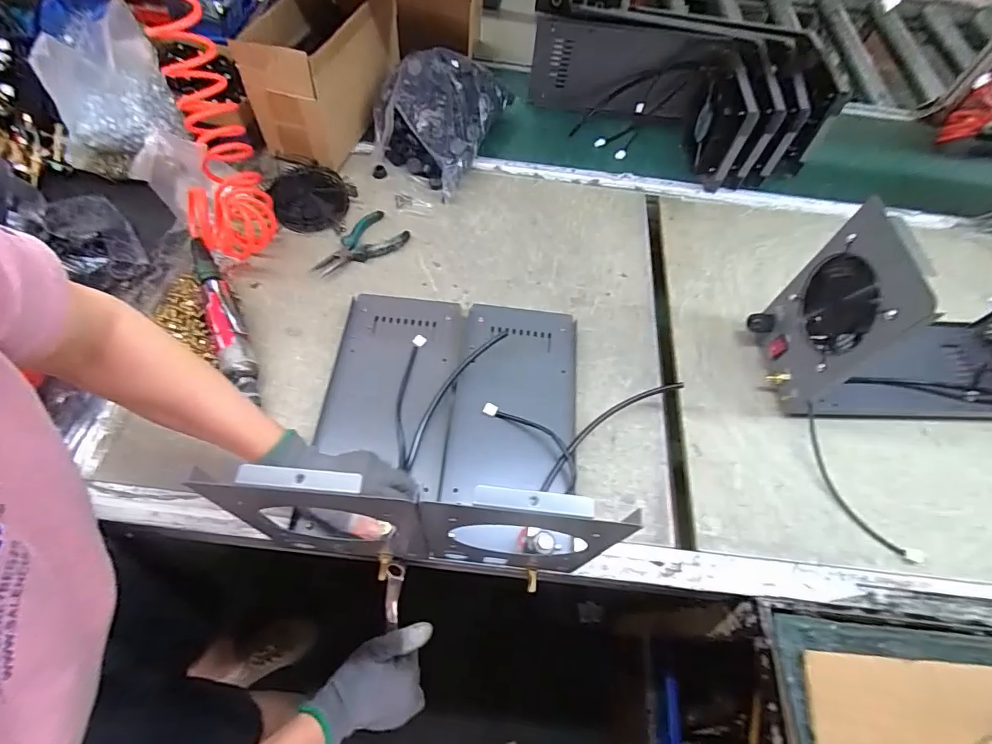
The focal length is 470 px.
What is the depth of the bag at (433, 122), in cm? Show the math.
Edge pixels: (449, 49), (377, 165)
Physical size parallel to the image plane ~ 23.5 cm
Size in pixels = sqrt((449 - 377)**2 + (165 - 49)**2) = 137 px
Distance = focal length * physical size / size in pixels = 470 * 23.5 / 137 = 80.6 cm
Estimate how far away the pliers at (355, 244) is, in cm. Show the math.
Edge pixels: (311, 269), (408, 230)
Physical size parallel to the image plane ~ 16.3 cm
Size in pixels = sqrt((408 - 311)**2 + (269 - 230)**2) = 105 px
Distance = focal length * physical size / size in pixels = 470 * 16.3 / 105 = 73.0 cm
